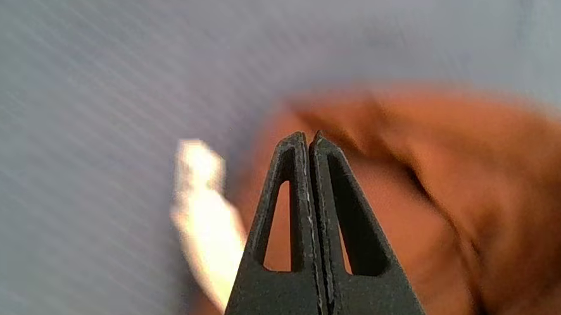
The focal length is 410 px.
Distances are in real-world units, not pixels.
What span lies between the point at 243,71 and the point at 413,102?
3.47 inches

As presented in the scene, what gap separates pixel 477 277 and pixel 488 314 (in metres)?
0.026

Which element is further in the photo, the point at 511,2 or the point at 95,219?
the point at 511,2

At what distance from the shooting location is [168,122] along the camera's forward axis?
0.198 m

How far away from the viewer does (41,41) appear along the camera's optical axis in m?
0.178

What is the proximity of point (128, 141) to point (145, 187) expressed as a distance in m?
0.024

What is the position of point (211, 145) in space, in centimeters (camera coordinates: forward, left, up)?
(20.6, 3.5, 0.6)

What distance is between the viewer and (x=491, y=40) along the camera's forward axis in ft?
0.866

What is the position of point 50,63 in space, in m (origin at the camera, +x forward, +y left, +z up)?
(0.180, 0.103, 0.042)

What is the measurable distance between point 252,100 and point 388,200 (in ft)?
0.290

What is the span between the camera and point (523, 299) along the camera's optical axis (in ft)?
0.760

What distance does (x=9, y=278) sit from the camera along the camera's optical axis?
7.13 inches

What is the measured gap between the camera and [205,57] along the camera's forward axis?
201 millimetres

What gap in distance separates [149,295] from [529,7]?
0.296 metres

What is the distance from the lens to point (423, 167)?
213 mm

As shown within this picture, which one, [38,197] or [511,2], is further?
[511,2]

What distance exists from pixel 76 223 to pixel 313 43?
0.490ft

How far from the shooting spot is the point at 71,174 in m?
0.186

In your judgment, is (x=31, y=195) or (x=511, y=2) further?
(x=511, y=2)

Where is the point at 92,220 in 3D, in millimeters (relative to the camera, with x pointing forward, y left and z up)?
(190, 89, -30)

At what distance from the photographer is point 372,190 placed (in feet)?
0.711
